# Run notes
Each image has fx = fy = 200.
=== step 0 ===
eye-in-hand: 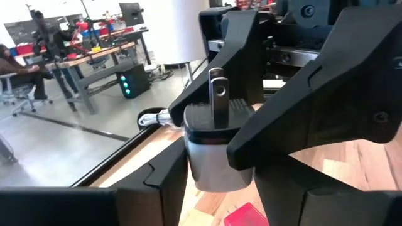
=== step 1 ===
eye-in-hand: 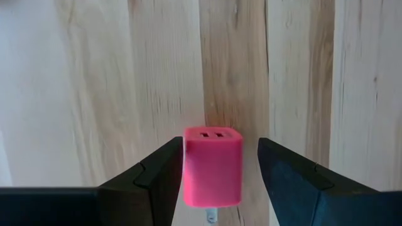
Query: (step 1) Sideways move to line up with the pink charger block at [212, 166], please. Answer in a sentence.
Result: Relative to the jaws, the side-to-side position of the pink charger block at [212, 166] is 0.5 cm left.
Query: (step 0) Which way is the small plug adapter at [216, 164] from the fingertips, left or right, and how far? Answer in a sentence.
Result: Seen from the wrist camera, the small plug adapter at [216, 164] is offset from the fingertips by 0.4 cm left.
